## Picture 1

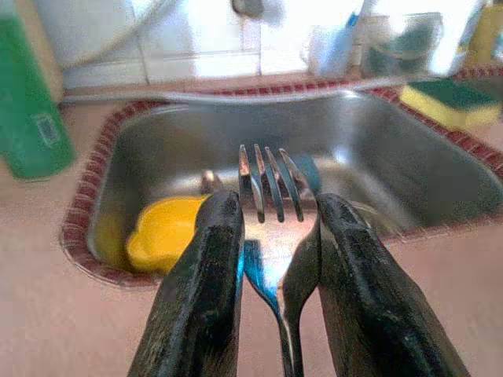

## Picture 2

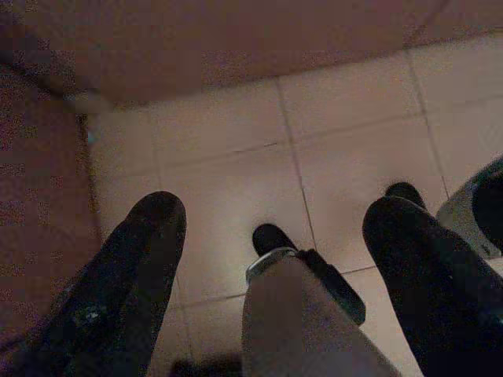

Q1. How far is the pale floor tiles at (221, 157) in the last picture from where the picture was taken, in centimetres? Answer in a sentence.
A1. The pale floor tiles at (221, 157) in the last picture sits about 63.9 centimetres away.

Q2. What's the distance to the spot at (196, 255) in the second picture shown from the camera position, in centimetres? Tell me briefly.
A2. Looks like 62.2 centimetres.

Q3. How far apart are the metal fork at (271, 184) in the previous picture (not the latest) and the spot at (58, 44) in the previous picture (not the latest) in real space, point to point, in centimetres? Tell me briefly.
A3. Approximately 48.6 centimetres.

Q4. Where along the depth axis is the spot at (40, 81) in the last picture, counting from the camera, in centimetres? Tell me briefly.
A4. Somewhere near 50.2 centimetres.

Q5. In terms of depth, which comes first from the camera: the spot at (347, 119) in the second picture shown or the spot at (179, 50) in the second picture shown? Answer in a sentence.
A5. The closer one is the spot at (179, 50) in the second picture shown.

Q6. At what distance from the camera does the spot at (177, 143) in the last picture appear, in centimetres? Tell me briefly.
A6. Roughly 64.2 centimetres from the viewpoint.

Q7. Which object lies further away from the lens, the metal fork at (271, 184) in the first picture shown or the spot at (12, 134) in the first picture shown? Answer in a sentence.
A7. The spot at (12, 134) in the first picture shown lies farther out.

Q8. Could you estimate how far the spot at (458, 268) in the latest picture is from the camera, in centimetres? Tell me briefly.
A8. Looks like 6.5 centimetres.

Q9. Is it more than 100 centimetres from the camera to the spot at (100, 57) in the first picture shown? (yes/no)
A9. no

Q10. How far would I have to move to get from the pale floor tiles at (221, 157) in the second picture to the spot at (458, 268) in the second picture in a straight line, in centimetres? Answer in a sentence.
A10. I get 59.0 centimetres.

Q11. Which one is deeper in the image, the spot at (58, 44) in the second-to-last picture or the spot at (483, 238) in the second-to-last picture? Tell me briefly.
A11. The spot at (58, 44) in the second-to-last picture.

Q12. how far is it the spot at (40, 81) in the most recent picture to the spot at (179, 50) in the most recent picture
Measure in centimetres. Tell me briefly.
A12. ~23.0 centimetres

